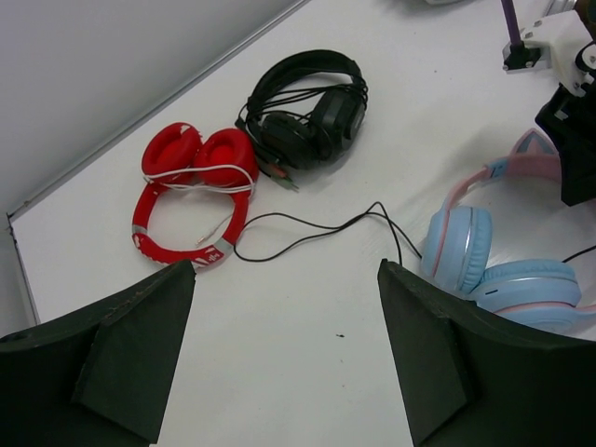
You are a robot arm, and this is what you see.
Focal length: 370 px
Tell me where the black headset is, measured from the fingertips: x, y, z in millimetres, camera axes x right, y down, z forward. (-1, -116, 275)
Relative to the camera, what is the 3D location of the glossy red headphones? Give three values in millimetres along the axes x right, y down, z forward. (-160, -84, 471)
